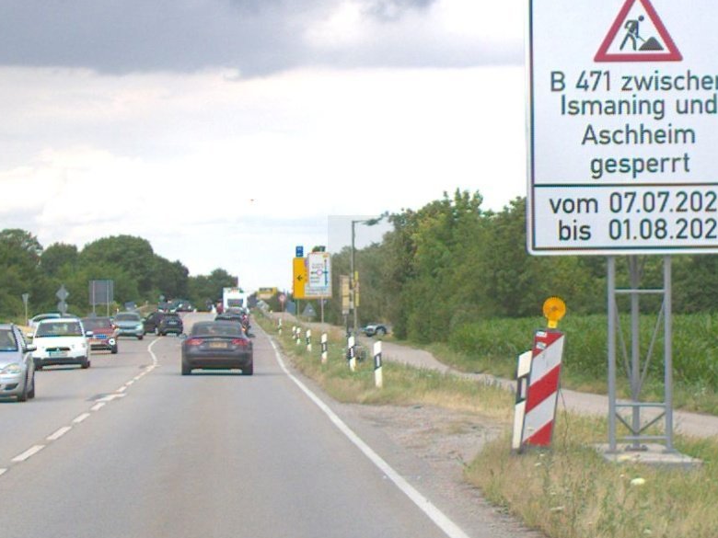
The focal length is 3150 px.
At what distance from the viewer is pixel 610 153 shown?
27905 mm

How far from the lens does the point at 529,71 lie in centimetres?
2789

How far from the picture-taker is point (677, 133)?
27901 mm

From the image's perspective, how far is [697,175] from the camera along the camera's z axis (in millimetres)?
27904

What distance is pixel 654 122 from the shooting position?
91.6 ft

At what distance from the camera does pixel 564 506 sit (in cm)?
2170

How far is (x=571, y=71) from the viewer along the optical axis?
91.6 ft

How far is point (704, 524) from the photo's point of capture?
18.0 m

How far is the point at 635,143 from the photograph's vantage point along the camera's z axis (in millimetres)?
27904
